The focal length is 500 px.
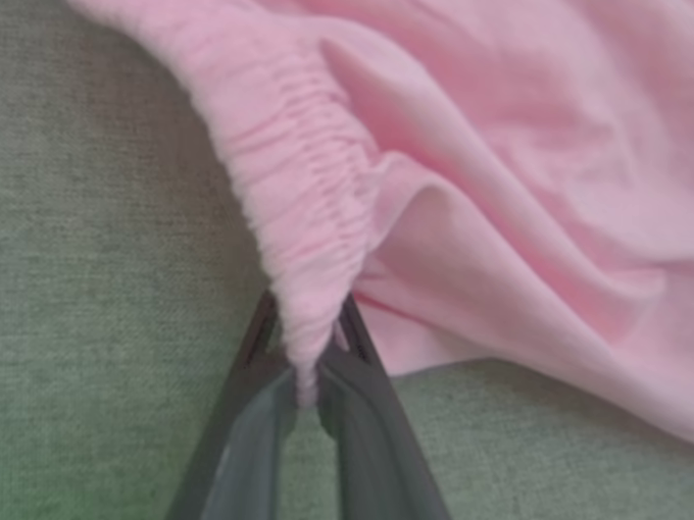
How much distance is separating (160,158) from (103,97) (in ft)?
0.070

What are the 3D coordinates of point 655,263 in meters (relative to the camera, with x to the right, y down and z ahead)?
(0.080, 0.001, 0.138)

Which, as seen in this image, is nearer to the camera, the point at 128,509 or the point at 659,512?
the point at 128,509

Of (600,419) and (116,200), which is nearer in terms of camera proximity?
(116,200)

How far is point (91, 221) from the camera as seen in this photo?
0.100 metres

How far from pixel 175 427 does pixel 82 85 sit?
0.274 ft

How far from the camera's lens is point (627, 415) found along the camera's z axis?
5.44 inches

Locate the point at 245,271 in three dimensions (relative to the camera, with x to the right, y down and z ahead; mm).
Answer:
(-23, 2, 109)

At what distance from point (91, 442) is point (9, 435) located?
1.4 cm

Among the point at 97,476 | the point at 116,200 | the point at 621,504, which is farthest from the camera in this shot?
the point at 621,504

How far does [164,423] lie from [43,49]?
95 mm

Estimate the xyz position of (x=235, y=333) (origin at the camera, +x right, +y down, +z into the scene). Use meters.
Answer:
(-0.024, 0.015, 0.103)

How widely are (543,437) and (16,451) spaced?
11.3cm

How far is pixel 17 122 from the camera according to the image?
4.04 inches

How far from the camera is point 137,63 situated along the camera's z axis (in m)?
0.122

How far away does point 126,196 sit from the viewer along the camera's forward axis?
105 mm

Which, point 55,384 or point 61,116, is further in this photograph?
point 61,116

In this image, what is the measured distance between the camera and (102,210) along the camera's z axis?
10.2 centimetres

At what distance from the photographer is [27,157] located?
0.100 m

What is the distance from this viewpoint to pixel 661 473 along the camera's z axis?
5.33 inches

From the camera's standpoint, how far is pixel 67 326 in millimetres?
90

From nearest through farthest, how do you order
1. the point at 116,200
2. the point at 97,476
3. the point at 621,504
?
1. the point at 97,476
2. the point at 116,200
3. the point at 621,504

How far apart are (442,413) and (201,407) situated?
0.177 feet
